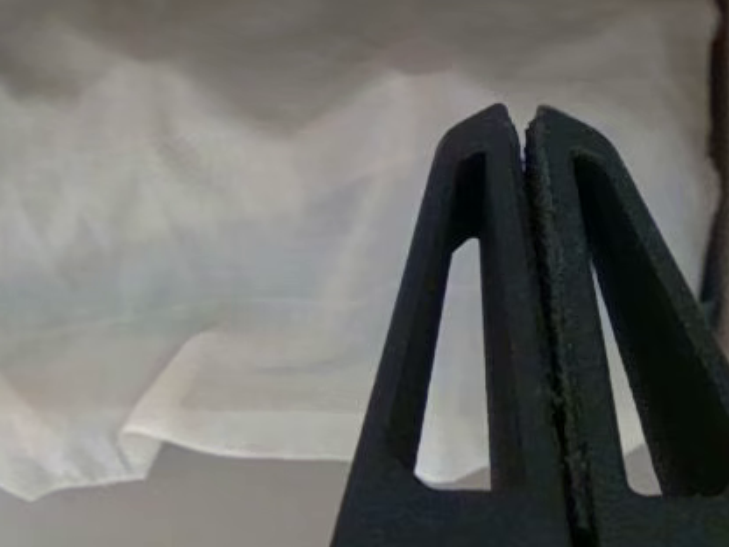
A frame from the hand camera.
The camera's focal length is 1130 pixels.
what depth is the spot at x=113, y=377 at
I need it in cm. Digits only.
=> 86.9
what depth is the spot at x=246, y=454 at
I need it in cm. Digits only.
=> 84.3
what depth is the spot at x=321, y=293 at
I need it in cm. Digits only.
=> 82.2
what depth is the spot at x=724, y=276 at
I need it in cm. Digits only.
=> 81.2
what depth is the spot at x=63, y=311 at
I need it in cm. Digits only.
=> 87.2
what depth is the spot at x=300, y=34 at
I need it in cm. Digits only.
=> 82.5
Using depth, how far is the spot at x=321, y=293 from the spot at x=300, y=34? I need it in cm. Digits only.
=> 18.7
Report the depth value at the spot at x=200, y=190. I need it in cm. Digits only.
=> 80.8
